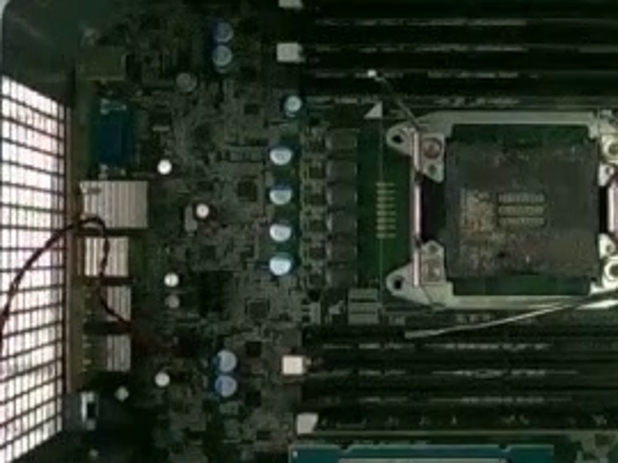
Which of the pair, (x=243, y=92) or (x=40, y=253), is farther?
(x=243, y=92)

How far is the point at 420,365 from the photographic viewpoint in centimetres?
34.5

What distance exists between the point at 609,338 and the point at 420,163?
98 mm

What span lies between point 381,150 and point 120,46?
0.104 m

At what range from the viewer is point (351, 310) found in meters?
0.349

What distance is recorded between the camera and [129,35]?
0.356 m

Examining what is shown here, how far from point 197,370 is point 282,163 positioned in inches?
3.35

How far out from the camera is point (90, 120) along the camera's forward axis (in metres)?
0.342

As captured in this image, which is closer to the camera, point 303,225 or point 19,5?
point 19,5

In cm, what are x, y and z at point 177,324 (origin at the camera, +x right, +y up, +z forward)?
(-5.0, -3.5, 35.1)

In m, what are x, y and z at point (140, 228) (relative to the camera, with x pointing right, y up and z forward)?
(-0.059, 0.001, 0.326)

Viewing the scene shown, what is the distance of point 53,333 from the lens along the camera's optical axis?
30.7cm

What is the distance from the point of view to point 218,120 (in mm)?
353

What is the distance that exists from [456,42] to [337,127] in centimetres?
5.7

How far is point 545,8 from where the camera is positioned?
346 millimetres

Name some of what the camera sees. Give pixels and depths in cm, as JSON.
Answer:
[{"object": "square black socket", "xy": [520, 205], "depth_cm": 34.4}, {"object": "green motherboard", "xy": [214, 248], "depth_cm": 35.2}]

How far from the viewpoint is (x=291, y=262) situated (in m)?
0.345
